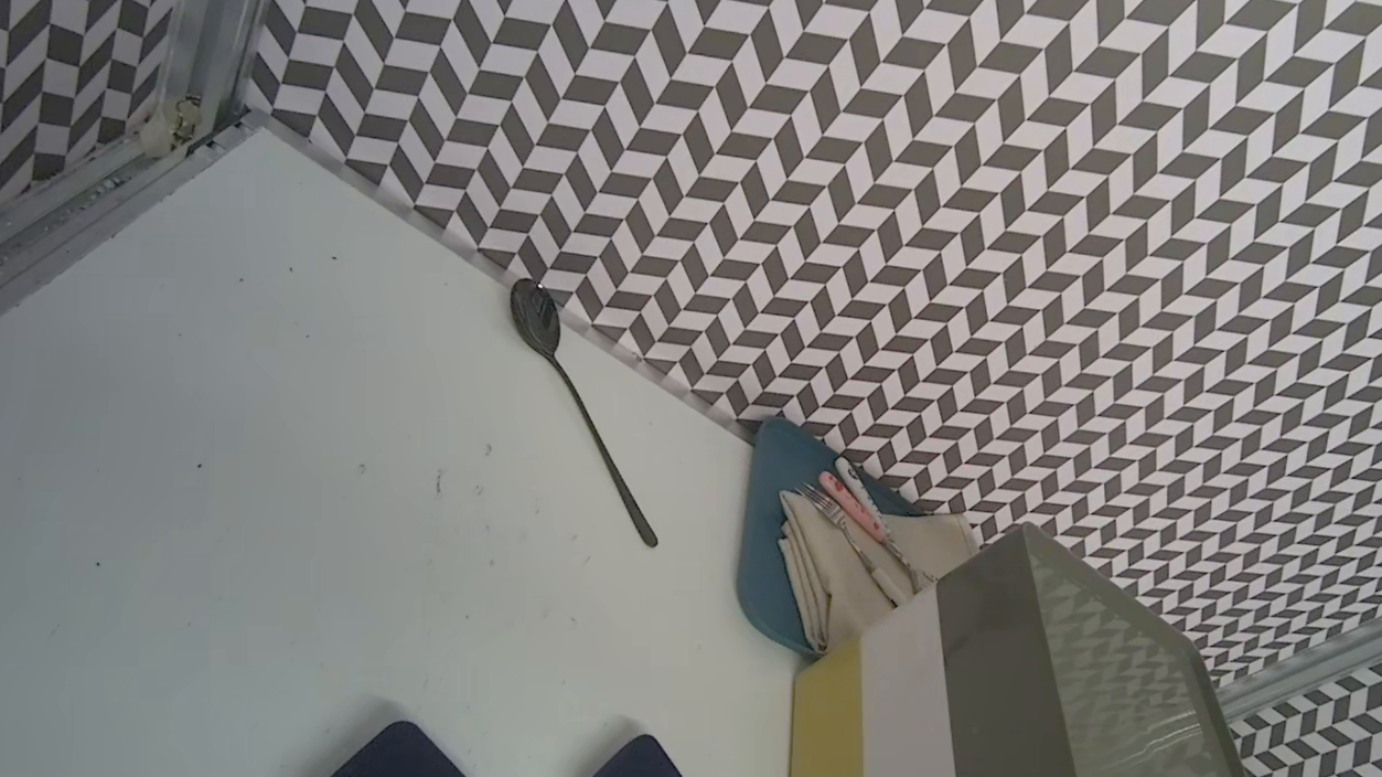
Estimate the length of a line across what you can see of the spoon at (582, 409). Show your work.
Actual size ≈ 20.0 cm
Opposite edges: (518, 280), (652, 547)
Apparent size = sqrt((652 - 518)^2 + (547 - 280)^2) = 299 px
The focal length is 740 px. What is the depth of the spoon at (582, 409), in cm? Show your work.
Depth = focal length * actual size / apparent size = 740 * 20.0 / 299 = 49.5 cm
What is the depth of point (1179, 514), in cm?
76.1
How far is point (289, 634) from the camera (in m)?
0.351
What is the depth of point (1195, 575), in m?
0.823
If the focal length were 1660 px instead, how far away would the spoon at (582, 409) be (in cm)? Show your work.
Depth = focal length * actual size / apparent size = 1660 * 20.0 / 299 = 111.0 cm
